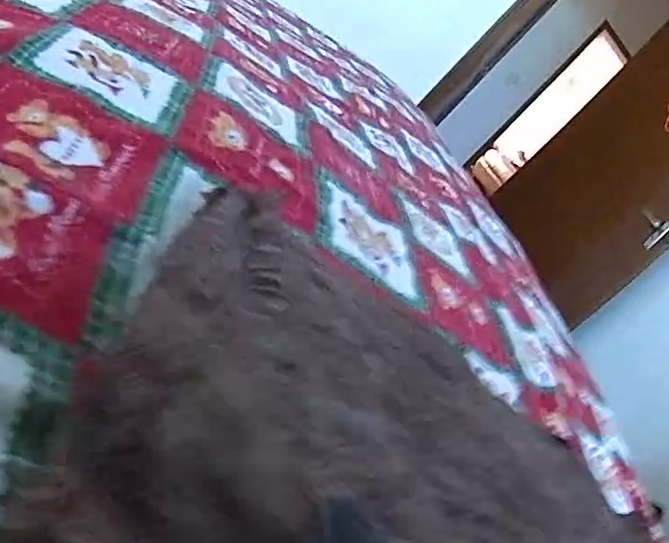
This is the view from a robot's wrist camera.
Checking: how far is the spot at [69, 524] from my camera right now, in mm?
91 mm.

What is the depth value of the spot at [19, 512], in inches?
4 in.

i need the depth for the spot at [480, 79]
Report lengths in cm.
395 cm.

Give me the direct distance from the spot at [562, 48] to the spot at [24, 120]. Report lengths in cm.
452 cm.

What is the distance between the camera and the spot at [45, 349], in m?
0.13 m.

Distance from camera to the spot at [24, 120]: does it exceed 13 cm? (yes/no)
Yes.

